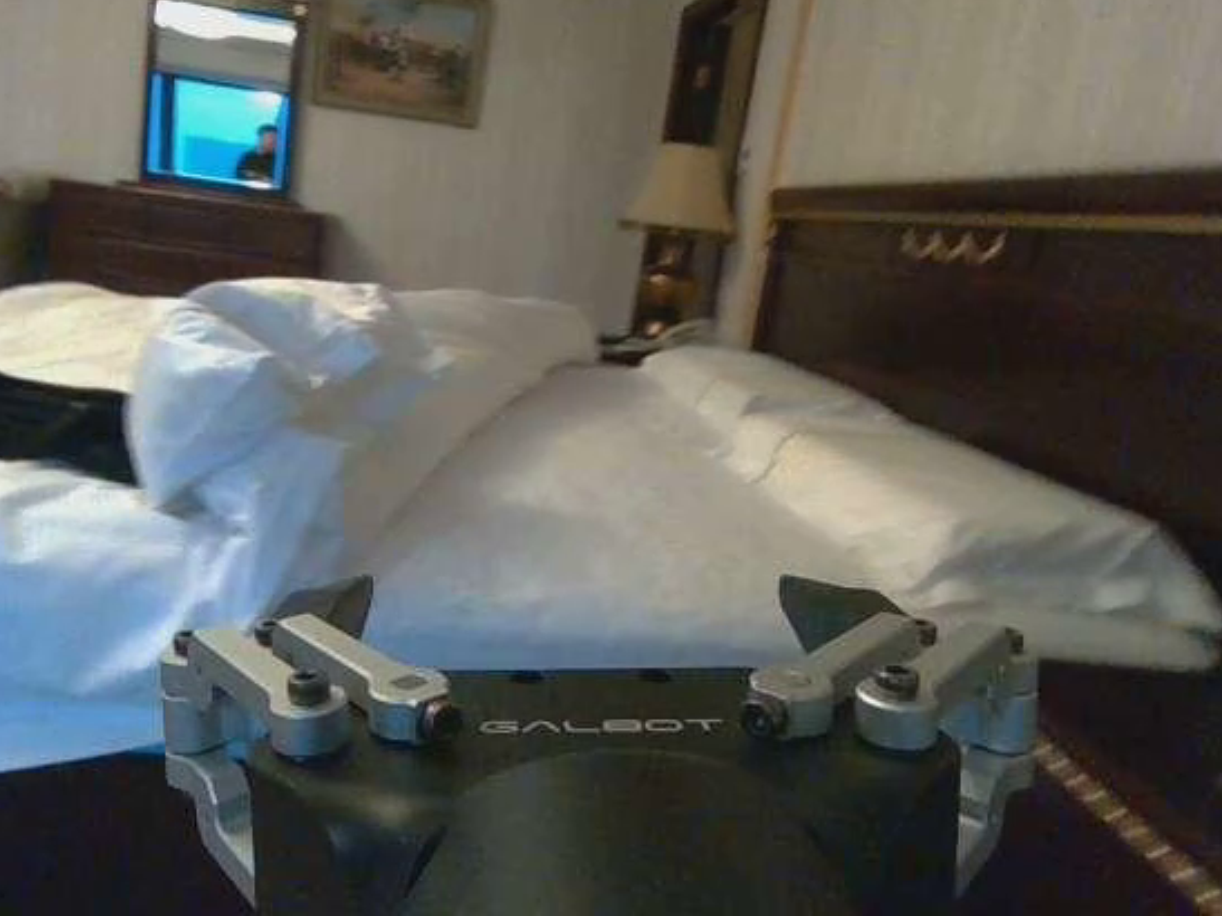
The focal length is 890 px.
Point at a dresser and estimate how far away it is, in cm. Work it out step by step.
Pixel: (137, 240)
Edge pixels: (49, 231), (323, 255)
Apparent size = √((323 − 49)² + (255 − 231)²) = 275 px
Physical size ≈ 112.5 cm
Depth = focal length × physical size ÷ apparent size = 890 × 112.5 ÷ 275 = 364.1 cm
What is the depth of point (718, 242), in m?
3.400
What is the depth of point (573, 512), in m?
1.269
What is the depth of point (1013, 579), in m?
1.132
